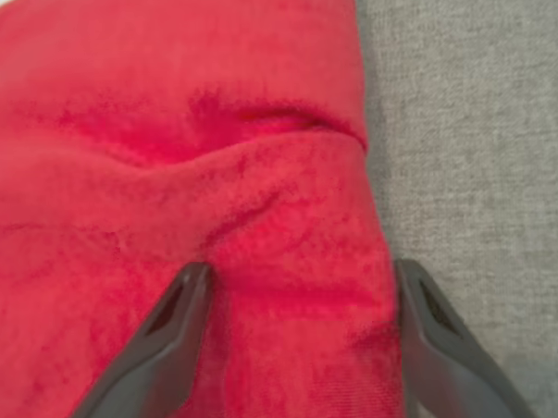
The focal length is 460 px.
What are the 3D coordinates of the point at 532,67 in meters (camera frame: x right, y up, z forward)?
(0.073, 0.041, 0.131)

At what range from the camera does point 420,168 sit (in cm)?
13.1

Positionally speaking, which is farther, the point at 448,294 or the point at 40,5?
the point at 40,5

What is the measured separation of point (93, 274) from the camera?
11.8cm

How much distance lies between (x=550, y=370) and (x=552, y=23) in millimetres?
99

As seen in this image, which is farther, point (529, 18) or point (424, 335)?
point (529, 18)

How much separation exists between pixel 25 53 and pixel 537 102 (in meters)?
0.154

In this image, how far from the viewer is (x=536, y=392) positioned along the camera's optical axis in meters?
0.099

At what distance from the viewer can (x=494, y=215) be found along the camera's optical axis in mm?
118

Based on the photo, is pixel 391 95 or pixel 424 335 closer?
pixel 424 335

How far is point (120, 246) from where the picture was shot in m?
0.115

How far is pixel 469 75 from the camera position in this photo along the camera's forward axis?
0.138m

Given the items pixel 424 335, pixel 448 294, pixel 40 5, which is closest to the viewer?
pixel 424 335

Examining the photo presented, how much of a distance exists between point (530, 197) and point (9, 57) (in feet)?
0.534

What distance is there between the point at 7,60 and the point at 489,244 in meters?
0.157

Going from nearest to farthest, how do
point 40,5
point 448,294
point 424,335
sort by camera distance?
point 424,335 → point 448,294 → point 40,5

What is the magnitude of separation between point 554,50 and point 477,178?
4.5 cm

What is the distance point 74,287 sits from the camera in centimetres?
11.8

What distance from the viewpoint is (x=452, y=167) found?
0.128 m

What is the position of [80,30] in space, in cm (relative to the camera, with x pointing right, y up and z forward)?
(-6.0, 5.4, 14.1)

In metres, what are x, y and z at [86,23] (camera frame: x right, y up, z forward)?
(-0.059, 0.057, 0.143)

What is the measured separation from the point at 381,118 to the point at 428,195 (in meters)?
0.031

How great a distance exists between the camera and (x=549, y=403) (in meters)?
0.097
